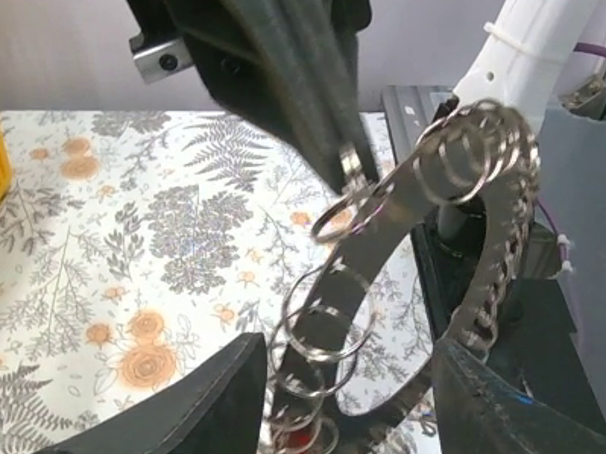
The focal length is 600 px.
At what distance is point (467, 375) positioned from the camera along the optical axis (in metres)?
0.107

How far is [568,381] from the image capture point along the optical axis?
466 millimetres

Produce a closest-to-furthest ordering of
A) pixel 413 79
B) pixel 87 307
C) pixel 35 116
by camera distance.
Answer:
1. pixel 87 307
2. pixel 35 116
3. pixel 413 79

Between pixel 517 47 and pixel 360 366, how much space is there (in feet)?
0.890

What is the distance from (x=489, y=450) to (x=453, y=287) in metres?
0.468

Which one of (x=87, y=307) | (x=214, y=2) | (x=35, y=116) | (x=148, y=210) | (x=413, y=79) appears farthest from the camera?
(x=413, y=79)

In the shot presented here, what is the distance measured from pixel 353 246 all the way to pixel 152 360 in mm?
382

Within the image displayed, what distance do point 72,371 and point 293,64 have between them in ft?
1.347

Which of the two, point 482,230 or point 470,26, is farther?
point 470,26

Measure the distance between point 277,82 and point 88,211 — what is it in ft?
1.693

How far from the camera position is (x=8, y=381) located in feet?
1.544

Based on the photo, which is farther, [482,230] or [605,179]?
[605,179]

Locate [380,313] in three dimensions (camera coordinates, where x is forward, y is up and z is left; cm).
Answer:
(52.1, -7.7, -6.9)

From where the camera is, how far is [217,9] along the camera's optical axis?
0.561ft

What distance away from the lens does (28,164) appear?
0.673m

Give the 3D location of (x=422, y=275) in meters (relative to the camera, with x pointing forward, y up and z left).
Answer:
(0.556, -0.046, -0.114)

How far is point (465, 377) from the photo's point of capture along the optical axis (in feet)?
0.347

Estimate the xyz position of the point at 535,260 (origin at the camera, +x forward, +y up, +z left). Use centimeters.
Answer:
(56.4, -3.2, -22.7)

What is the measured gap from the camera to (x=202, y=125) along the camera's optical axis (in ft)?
2.403

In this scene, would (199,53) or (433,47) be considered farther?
(433,47)

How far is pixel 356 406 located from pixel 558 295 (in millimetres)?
227

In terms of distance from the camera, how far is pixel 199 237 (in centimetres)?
59.2

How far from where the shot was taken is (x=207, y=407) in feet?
0.307
